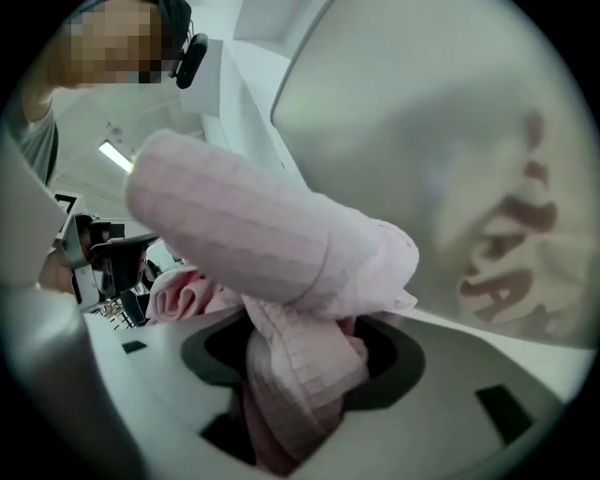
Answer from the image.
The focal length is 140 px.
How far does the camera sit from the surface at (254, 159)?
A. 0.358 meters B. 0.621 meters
A
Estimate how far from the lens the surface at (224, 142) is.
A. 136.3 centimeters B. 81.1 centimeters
B
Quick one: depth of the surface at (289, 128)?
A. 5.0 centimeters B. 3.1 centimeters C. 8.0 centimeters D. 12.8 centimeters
D
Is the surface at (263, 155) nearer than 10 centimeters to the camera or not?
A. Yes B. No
B
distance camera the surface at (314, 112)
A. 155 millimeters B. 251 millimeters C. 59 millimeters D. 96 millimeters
D
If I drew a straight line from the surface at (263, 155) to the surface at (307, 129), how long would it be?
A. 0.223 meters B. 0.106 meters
A
